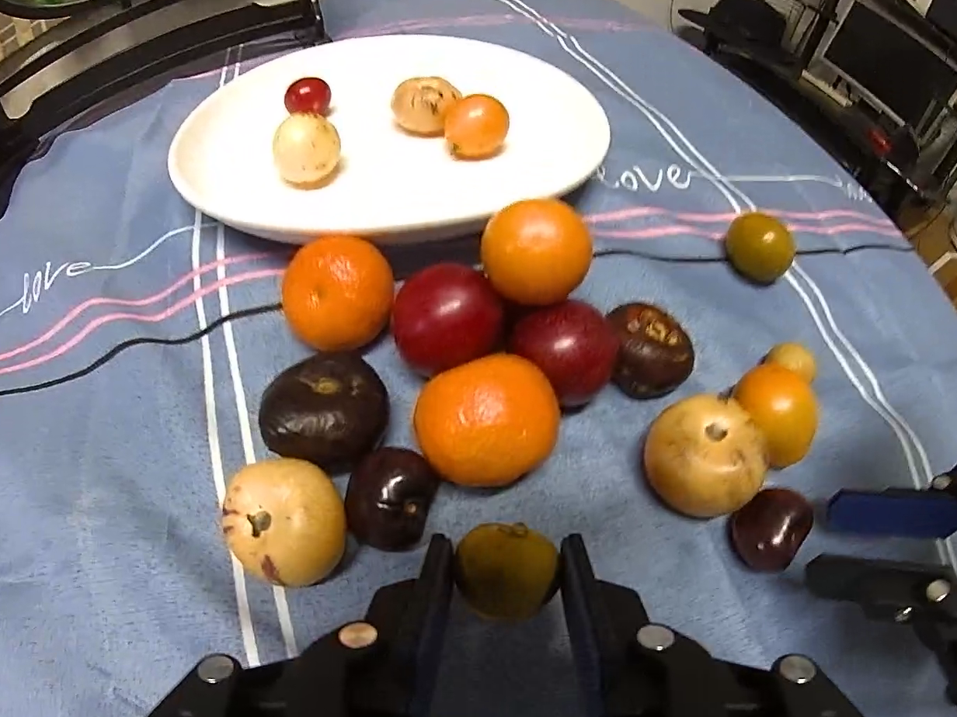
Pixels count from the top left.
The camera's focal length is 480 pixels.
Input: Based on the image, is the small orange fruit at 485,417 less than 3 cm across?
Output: Nope
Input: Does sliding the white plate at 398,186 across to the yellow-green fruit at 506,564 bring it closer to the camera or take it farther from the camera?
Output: closer
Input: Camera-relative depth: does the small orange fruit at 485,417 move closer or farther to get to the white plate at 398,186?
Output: farther
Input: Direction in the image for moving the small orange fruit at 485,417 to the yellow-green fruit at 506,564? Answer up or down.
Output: down
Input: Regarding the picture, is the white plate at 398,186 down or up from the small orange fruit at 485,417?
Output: up
